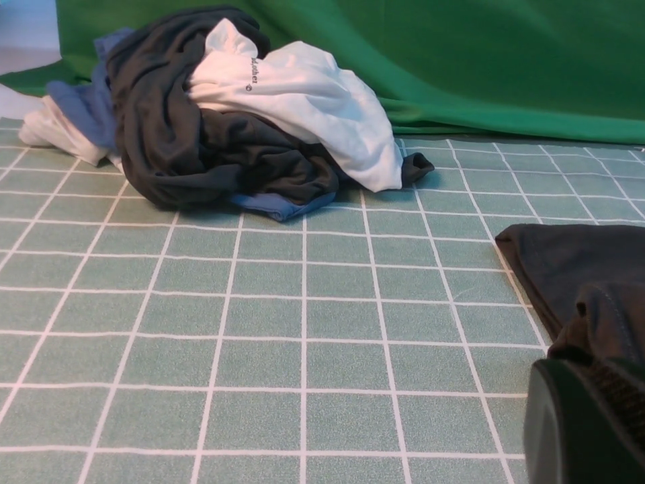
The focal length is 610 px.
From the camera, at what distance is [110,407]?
0.995ft

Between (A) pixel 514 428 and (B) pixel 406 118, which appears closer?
(A) pixel 514 428

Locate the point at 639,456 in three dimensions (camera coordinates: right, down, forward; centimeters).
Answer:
(4.5, 3.1, 8.5)

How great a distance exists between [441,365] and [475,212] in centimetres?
19.3

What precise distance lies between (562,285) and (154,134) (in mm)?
309

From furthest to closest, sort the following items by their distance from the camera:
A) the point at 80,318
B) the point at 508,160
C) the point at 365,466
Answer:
the point at 508,160 > the point at 80,318 > the point at 365,466

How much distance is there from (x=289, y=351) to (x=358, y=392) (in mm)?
48

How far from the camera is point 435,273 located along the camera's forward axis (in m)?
0.42

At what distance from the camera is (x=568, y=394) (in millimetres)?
97

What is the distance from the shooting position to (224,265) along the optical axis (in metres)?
0.41

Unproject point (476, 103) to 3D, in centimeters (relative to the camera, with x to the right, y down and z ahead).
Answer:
(16.4, -14.9, 64.5)

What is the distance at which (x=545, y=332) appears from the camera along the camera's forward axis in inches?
14.62

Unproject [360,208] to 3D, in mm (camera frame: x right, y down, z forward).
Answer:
(31, -27, 490)

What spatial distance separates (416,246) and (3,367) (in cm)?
27.3

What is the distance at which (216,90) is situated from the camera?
0.47 m

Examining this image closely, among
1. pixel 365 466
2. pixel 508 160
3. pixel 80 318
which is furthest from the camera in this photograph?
pixel 508 160

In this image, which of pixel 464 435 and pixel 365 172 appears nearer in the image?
pixel 464 435

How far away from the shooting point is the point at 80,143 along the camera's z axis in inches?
20.26

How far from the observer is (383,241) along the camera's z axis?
1.477ft

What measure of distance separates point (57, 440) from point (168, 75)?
0.980 ft

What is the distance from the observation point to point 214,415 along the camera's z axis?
0.30 meters

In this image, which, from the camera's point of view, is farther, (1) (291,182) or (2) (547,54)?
(2) (547,54)

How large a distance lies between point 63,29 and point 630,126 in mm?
598
